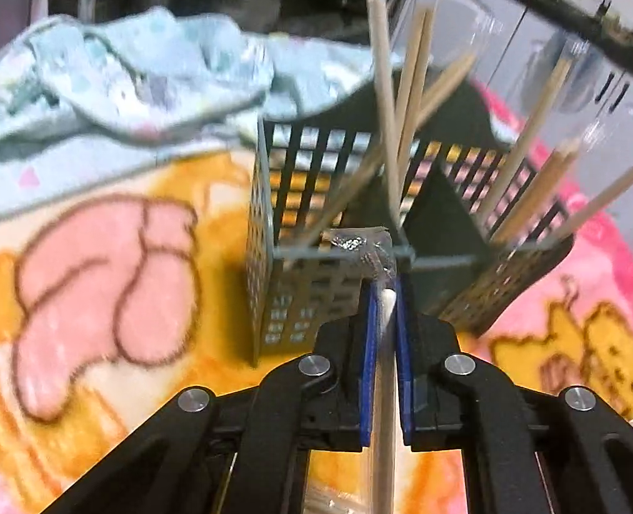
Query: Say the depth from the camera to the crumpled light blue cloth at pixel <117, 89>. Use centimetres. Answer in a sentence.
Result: From the lens, the crumpled light blue cloth at pixel <117, 89> is about 31.2 centimetres away.
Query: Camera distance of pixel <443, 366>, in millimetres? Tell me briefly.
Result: Pixel <443, 366> appears at a camera distance of 78 millimetres.
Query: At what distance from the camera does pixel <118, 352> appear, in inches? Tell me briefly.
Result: The distance between the lens and pixel <118, 352> is 8.1 inches.
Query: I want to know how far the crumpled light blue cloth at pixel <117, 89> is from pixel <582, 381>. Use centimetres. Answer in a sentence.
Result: Measured point to point, the crumpled light blue cloth at pixel <117, 89> and pixel <582, 381> are 49.7 centimetres apart.
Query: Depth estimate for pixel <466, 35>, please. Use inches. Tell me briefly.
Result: The z-distance from the camera to pixel <466, 35> is 44.8 inches.
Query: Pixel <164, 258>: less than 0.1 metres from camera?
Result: No
